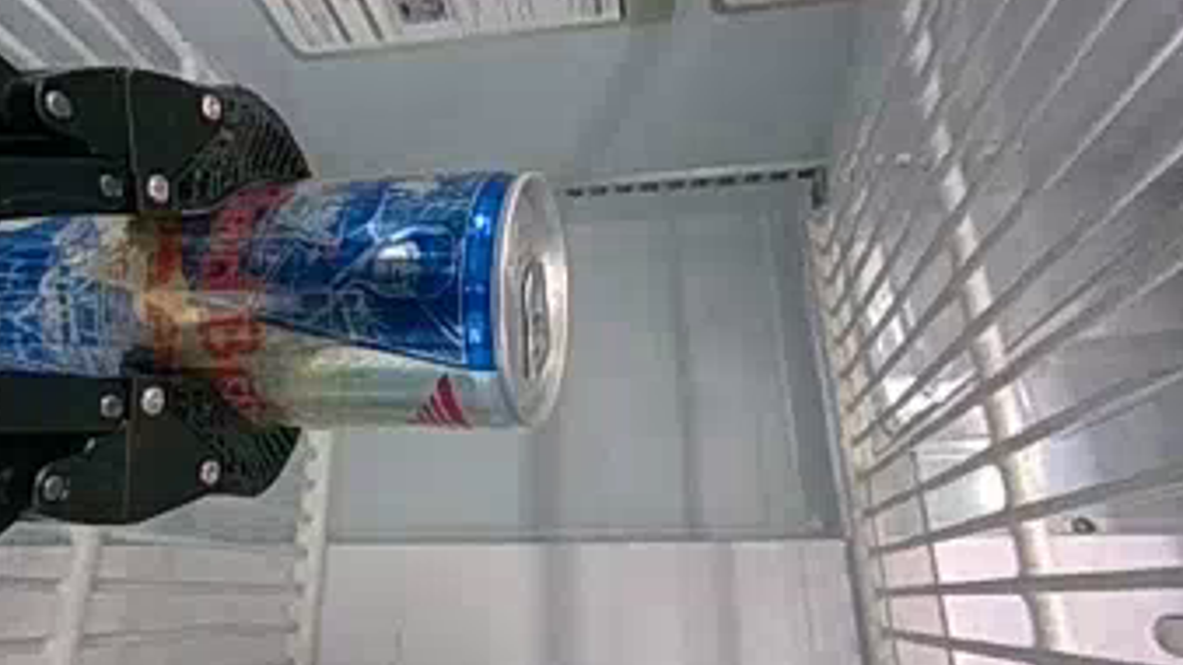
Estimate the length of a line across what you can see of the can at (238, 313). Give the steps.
Real span ~ 4.4 cm
Edges: (238, 194), (238, 407)
Span in pixels = 407 - 194 = 213 px
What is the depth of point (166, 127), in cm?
13.9
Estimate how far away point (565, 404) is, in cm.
42.7
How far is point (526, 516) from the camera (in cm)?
40.8
